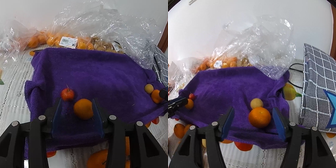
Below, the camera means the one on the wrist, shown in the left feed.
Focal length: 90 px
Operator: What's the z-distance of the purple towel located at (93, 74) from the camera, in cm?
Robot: Somewhere near 22.5 centimeters.
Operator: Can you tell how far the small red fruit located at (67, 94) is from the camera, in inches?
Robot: 5.9 inches, roughly.
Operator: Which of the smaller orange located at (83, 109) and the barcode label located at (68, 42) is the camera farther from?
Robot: The barcode label sits farther back.
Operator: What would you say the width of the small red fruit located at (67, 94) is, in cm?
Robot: I'd say 2.4 centimeters.
